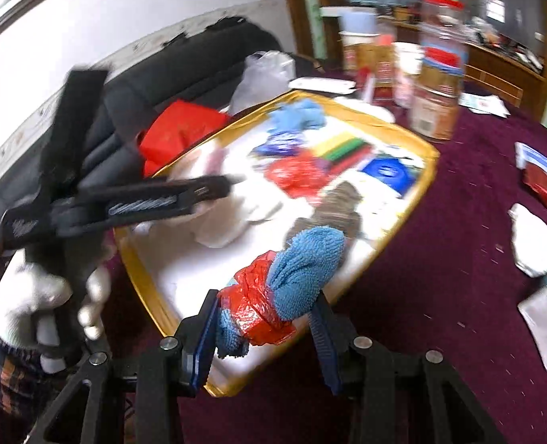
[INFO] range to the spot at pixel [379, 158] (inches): 10.0
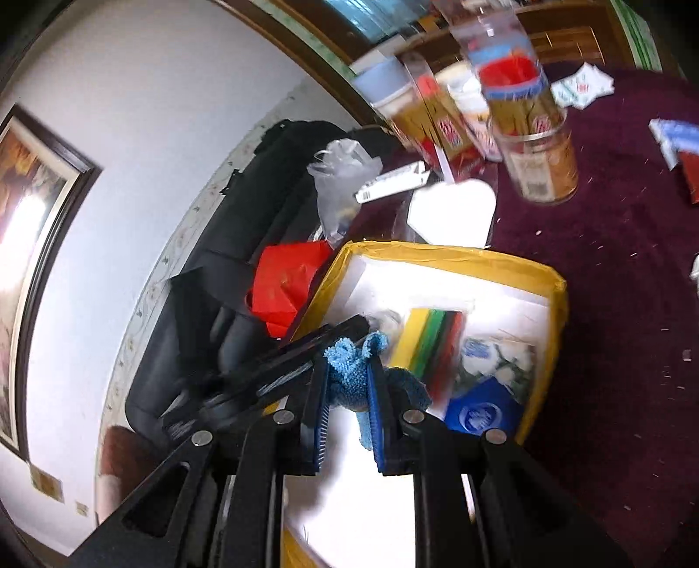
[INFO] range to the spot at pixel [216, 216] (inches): 44.4
